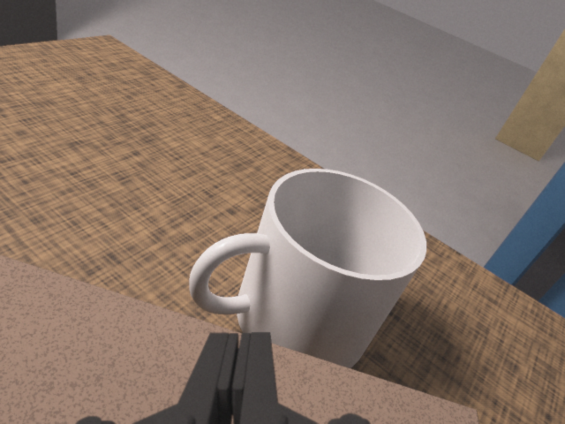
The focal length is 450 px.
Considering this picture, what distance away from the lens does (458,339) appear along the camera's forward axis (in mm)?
311

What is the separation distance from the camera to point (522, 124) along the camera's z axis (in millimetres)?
2284

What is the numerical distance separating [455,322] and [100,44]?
48.5 centimetres

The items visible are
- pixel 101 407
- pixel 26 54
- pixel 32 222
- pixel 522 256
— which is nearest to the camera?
pixel 101 407

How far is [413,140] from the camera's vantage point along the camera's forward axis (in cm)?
210.6

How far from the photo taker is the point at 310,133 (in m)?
1.879

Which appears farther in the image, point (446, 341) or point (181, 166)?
point (181, 166)

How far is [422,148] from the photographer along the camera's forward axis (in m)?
2.055

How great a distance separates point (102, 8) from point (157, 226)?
8.128 feet

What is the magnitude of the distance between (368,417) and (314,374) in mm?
24

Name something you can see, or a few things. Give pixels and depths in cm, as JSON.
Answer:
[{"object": "mug", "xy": [307, 284], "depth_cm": 21.5}]

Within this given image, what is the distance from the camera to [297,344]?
241mm

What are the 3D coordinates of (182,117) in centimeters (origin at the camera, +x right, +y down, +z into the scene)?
(-10.0, -9.5, 44.7)

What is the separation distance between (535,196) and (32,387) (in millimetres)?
2199

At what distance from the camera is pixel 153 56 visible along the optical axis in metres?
2.069

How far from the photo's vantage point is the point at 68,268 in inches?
10.68

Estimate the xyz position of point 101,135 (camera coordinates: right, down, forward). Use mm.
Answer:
(-157, -66, 387)

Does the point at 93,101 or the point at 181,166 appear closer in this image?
the point at 181,166
